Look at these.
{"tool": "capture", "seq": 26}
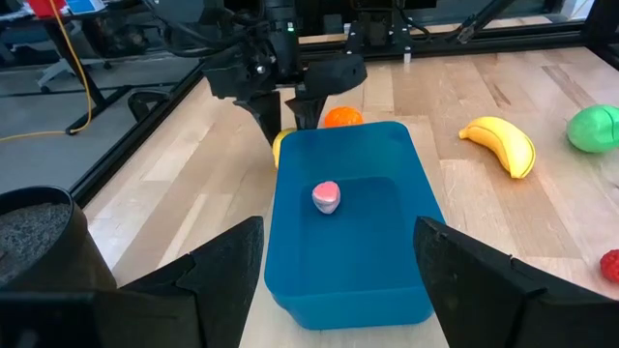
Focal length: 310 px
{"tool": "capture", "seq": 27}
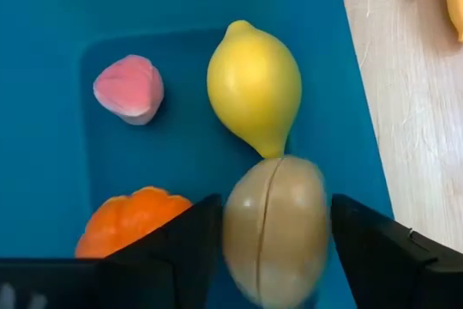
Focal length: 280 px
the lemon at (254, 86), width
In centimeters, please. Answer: 4.5 centimetres
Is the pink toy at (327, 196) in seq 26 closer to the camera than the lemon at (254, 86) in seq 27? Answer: No
